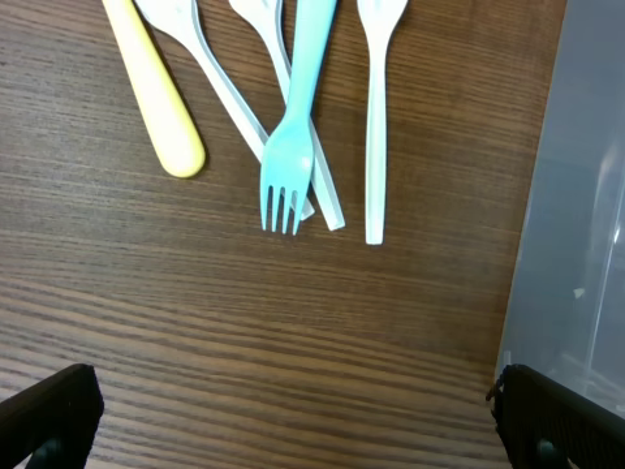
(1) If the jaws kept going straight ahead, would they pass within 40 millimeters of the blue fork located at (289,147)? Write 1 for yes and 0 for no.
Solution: 1
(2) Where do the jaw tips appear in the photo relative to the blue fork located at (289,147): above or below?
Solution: below
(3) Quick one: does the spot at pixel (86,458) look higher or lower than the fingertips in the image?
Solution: lower
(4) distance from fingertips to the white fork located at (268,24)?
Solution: 180 millimeters
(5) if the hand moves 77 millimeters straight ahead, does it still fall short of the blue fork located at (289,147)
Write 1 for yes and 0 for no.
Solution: 1
